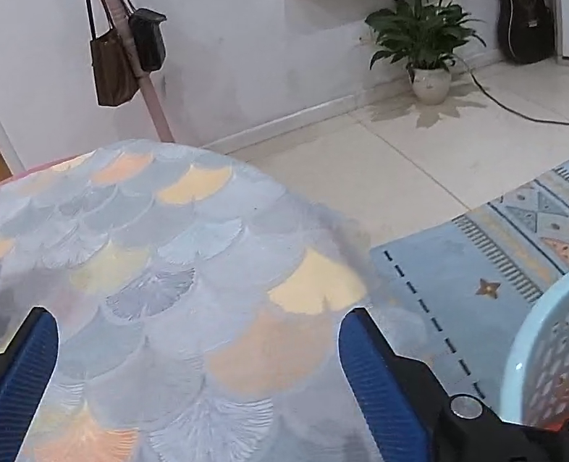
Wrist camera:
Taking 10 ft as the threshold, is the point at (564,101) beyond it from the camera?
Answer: nope
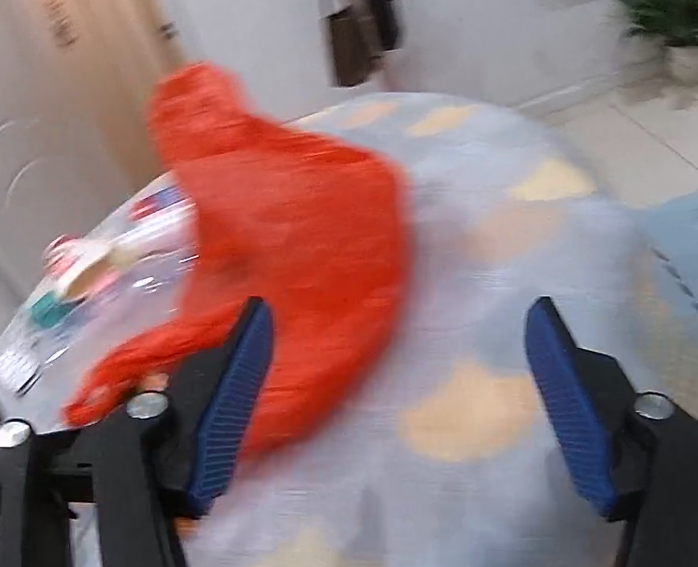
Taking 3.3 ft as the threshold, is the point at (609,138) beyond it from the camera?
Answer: yep
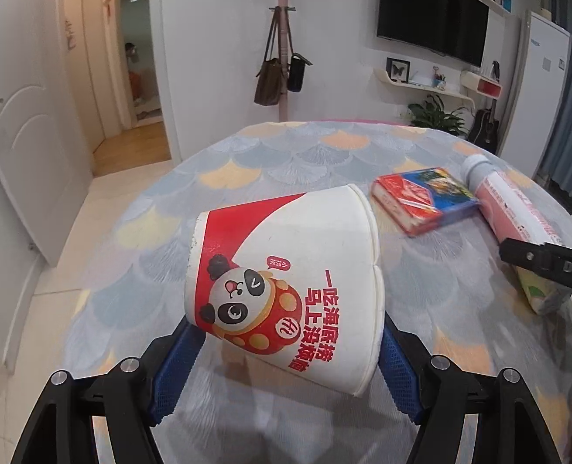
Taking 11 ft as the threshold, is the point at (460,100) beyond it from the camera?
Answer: nope
